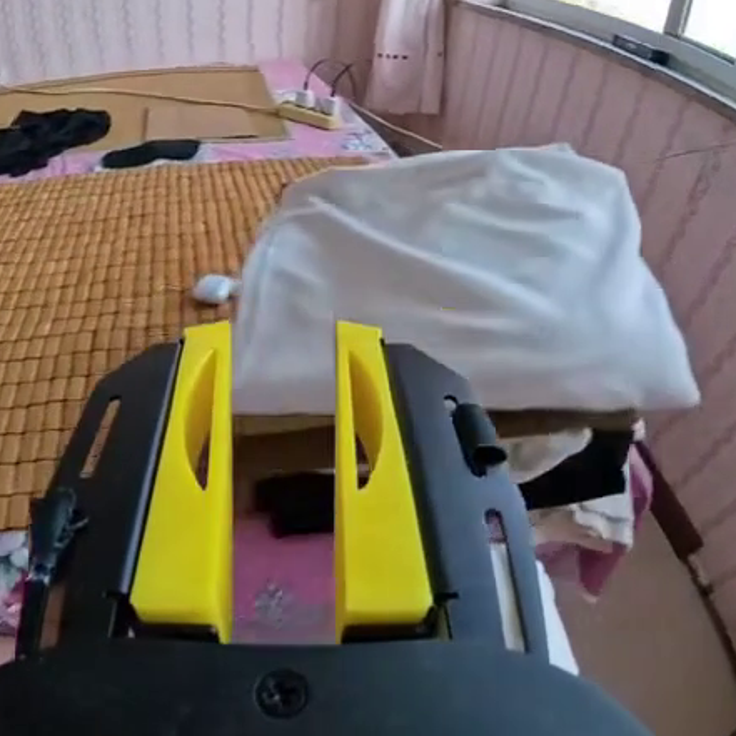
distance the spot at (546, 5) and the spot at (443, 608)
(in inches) Best guess: 81.5 inches.
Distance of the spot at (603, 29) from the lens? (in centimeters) Somewhere near 122.6 centimeters.
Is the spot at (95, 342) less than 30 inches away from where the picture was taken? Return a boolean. true
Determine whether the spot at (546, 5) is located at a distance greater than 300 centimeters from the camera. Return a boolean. false
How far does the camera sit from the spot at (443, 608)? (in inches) The camera is 2.5 inches from the spot at (443, 608).
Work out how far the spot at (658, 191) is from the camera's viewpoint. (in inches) Roughly 41.0 inches.
